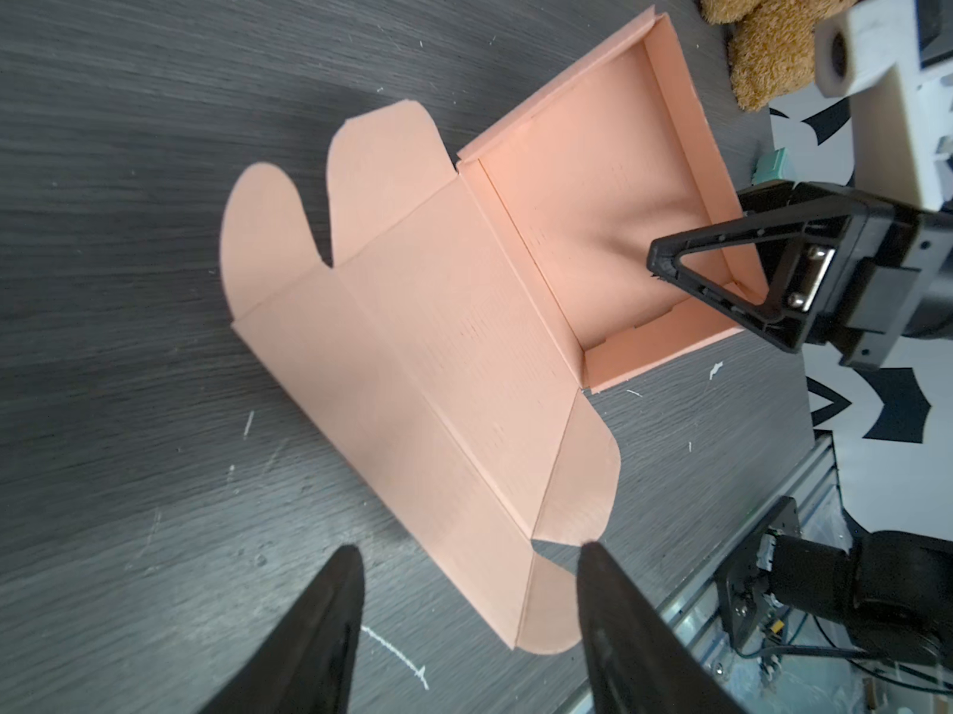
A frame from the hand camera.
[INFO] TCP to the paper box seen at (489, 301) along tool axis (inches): 5
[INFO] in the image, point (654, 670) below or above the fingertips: below
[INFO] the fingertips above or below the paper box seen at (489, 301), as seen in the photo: below
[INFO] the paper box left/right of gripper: right
